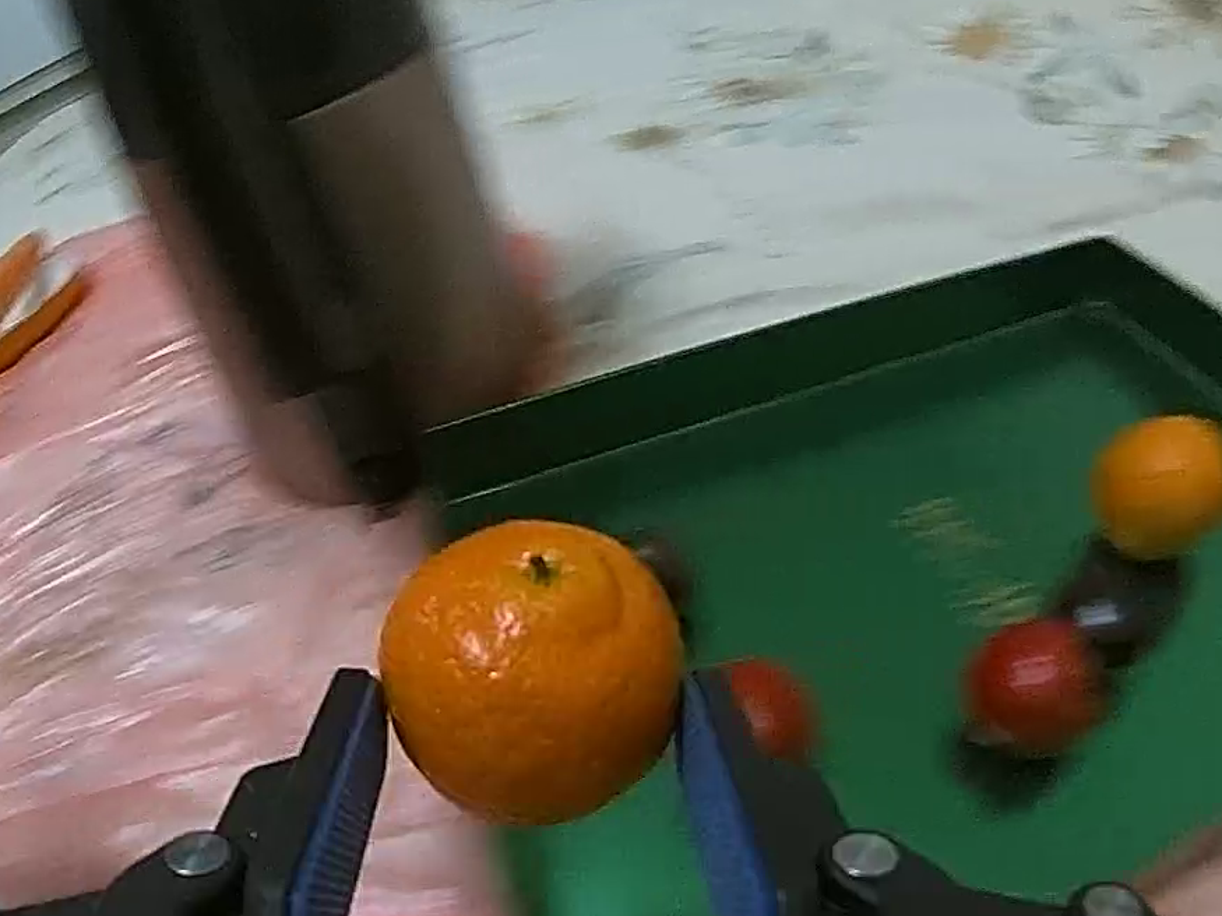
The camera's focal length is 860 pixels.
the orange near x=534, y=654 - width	4.1 centimetres
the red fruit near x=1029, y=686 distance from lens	16.4 centimetres
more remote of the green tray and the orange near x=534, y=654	the green tray
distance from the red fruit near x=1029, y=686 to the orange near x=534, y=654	12.7 centimetres
